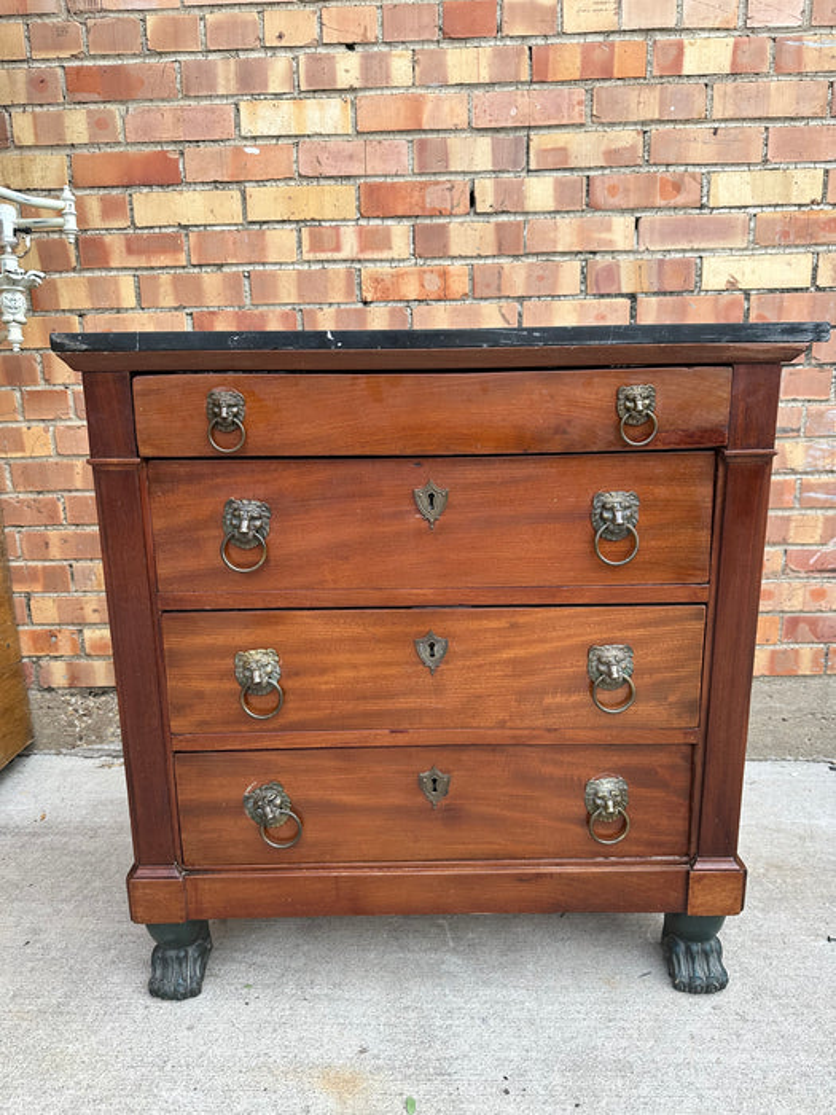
Figure out the length of the wooden side pilaster @ (x=132, y=645). approximately 2.4 ft
Estimate the actual length of the black marble top @ (x=446, y=341). approximately 3.2 ft
Compute the real length of the brass lion head drawer pull @ (x=258, y=679). approximately 0.3 ft
